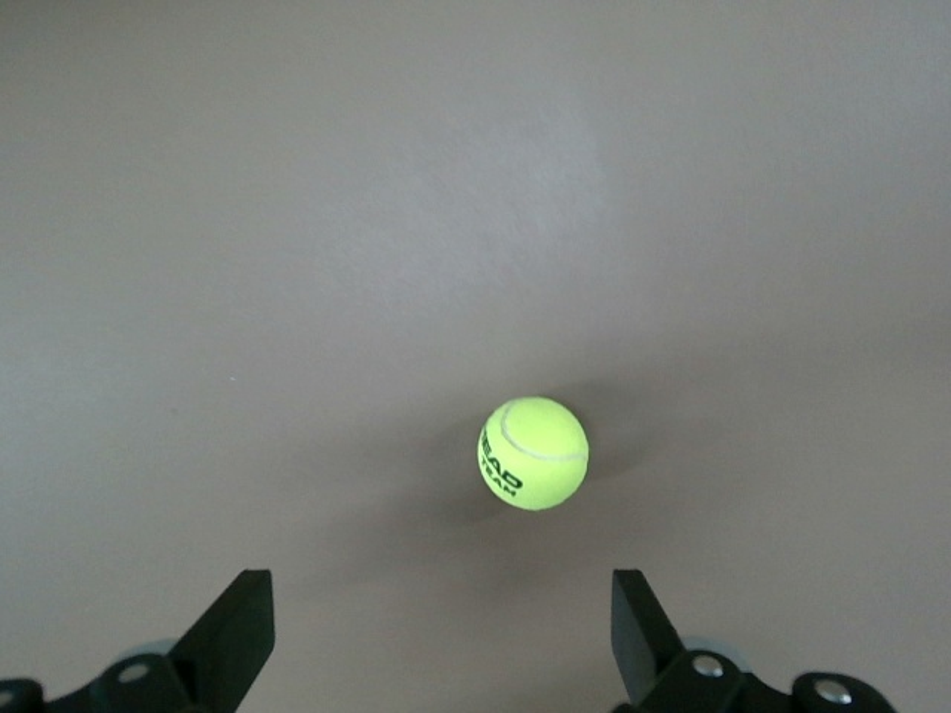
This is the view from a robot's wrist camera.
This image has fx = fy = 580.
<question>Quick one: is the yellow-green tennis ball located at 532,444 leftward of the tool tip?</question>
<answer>Nope.</answer>
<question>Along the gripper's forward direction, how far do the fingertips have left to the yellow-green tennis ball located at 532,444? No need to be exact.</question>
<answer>The yellow-green tennis ball located at 532,444: 16 cm.</answer>
